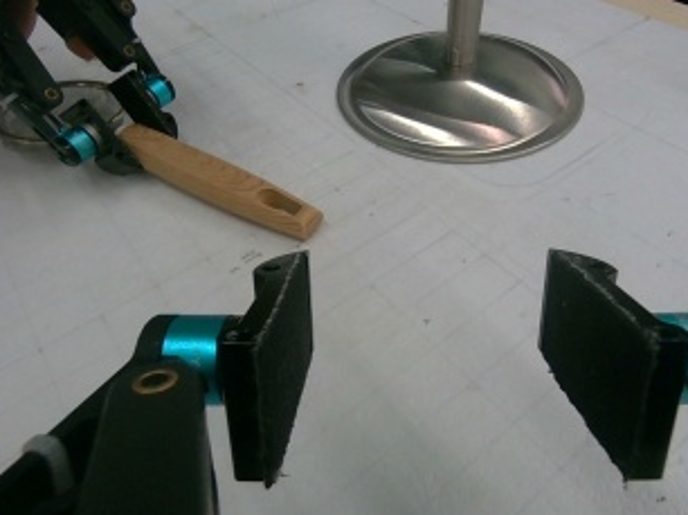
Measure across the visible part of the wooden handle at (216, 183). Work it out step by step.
Real size ≈ 2.1 cm
Edge pixels: (209, 200), (227, 162)
Apparent size = sqrt((227 - 209)^2 + (200 - 162)^2) = 42 px
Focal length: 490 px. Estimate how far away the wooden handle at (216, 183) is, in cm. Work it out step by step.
Distance = focal length * real size / apparent size = 490 * 2.1 / 42 = 24.5 cm
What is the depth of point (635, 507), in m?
0.147
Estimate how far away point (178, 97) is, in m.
0.309
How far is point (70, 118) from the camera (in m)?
0.236
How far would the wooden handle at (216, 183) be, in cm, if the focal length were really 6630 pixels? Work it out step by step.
Distance = focal length * real size / apparent size = 6630 * 2.1 / 42 = 331.5 cm
